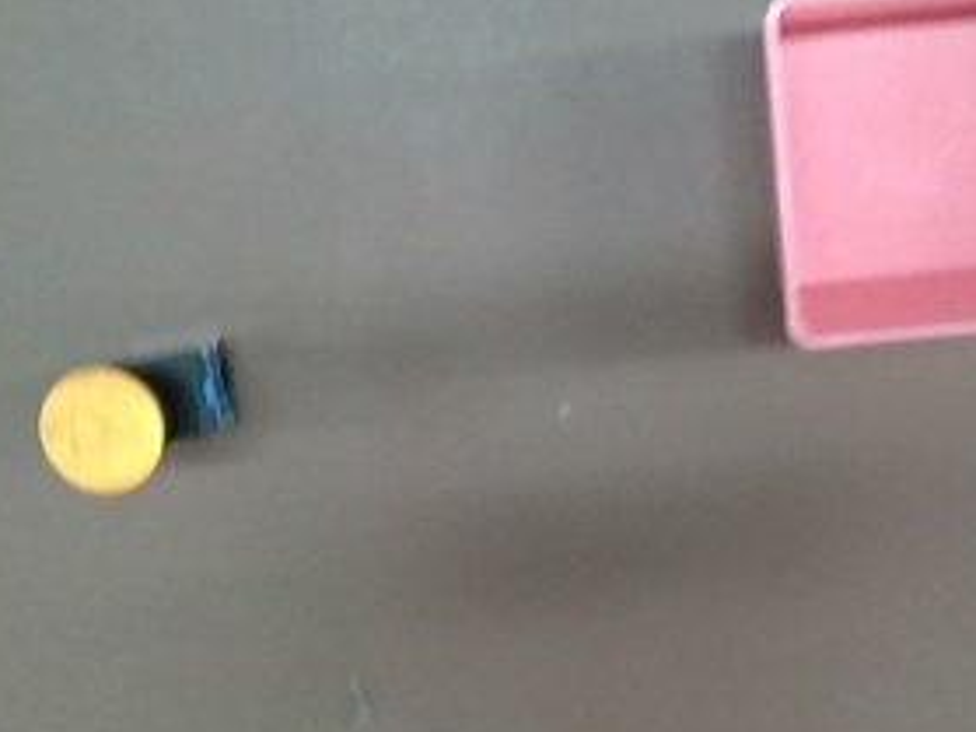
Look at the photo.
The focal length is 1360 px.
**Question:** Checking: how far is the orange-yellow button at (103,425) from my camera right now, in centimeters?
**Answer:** ~41.2 centimeters

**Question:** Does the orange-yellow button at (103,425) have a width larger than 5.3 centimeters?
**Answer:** no

